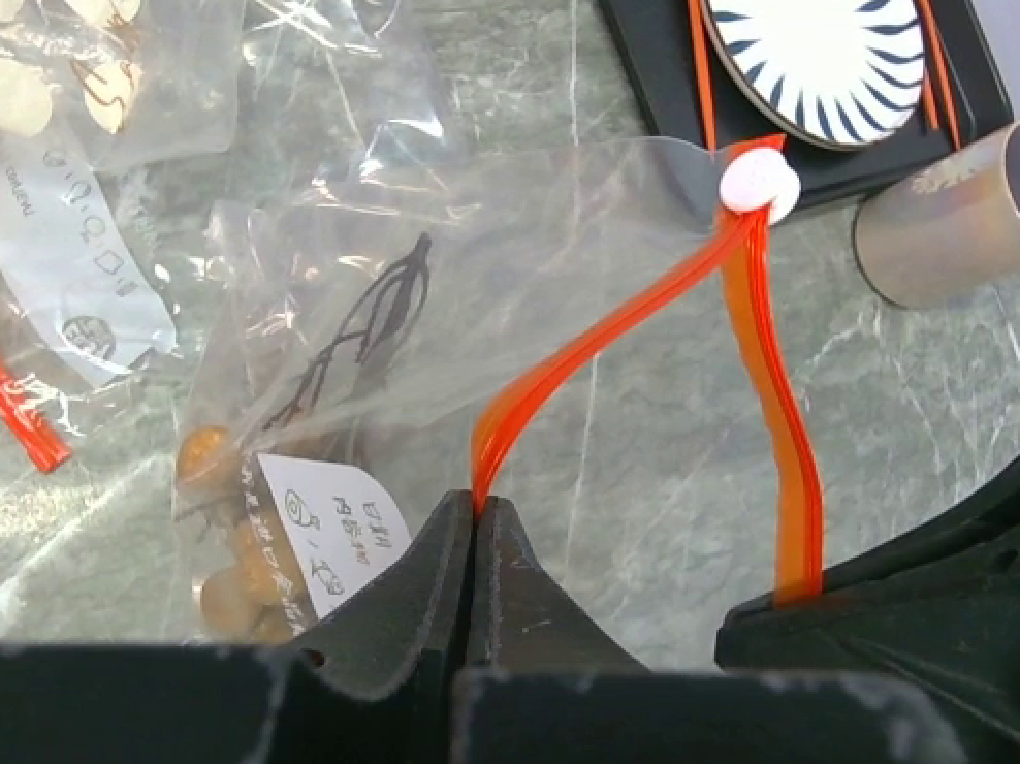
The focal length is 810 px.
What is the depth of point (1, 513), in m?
0.337
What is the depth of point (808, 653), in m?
0.215
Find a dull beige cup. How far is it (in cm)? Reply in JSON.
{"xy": [973, 217], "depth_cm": 47.8}
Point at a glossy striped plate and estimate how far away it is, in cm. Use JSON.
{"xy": [818, 11], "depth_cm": 57.7}
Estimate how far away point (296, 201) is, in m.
0.409
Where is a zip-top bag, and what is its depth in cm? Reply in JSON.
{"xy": [480, 228], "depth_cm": 44.6}
